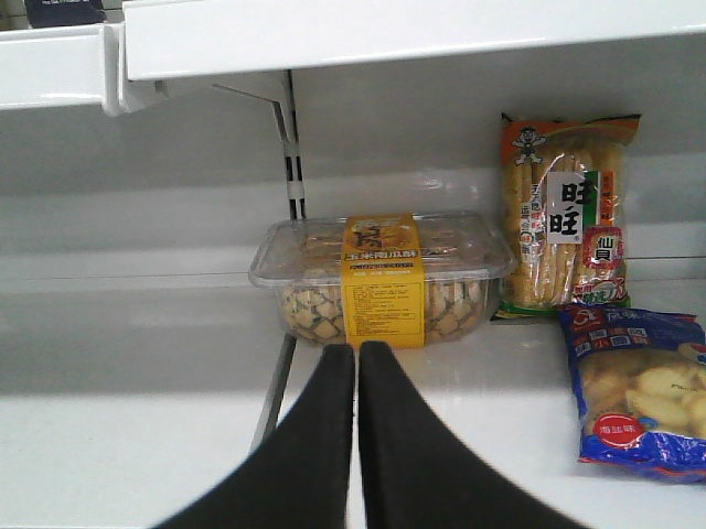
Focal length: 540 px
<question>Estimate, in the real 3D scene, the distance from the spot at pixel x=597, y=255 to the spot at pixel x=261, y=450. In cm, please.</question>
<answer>49.7 cm.</answer>
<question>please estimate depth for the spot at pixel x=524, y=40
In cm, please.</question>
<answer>19.7 cm.</answer>
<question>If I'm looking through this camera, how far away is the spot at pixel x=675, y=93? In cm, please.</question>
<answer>53.2 cm.</answer>
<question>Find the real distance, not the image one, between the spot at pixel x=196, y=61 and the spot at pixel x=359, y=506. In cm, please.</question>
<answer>27.7 cm.</answer>
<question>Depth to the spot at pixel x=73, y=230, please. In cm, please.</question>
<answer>66.3 cm.</answer>
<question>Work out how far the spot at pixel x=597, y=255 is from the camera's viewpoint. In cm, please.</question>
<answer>51.1 cm.</answer>
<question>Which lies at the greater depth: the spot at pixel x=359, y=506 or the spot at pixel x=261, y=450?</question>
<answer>The spot at pixel x=359, y=506.</answer>
